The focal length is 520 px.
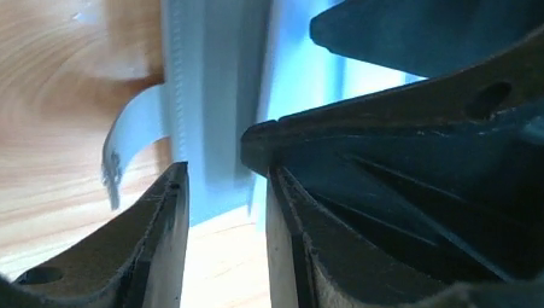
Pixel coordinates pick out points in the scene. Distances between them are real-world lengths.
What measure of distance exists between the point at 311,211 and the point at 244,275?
0.168m

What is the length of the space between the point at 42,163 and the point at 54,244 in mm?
35

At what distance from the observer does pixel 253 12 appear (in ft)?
0.657

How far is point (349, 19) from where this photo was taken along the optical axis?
0.596 ft

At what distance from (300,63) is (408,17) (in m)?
0.057

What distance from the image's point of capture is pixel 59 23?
16.3 cm

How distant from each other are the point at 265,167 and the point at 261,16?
0.258 feet

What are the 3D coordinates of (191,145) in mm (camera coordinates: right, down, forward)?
(-33, -4, 211)

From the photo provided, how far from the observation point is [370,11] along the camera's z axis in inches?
6.92

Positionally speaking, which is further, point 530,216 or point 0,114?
point 0,114

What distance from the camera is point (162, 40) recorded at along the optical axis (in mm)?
186

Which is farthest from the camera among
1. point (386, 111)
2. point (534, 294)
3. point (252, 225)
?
point (252, 225)

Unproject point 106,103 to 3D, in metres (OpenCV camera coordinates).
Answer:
(-0.060, -0.018, 0.184)

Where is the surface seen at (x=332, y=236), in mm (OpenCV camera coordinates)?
(10, 14, 94)

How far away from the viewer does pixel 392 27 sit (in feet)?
0.583

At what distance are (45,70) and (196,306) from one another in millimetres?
139

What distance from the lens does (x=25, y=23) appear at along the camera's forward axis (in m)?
0.157

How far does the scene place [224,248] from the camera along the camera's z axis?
0.818 feet

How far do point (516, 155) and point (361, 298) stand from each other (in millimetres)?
63

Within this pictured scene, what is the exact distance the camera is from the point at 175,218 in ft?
0.347

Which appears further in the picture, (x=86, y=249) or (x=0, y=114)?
(x=0, y=114)

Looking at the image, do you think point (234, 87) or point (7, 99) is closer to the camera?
point (7, 99)

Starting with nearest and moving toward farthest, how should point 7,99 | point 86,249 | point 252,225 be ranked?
point 86,249 → point 7,99 → point 252,225
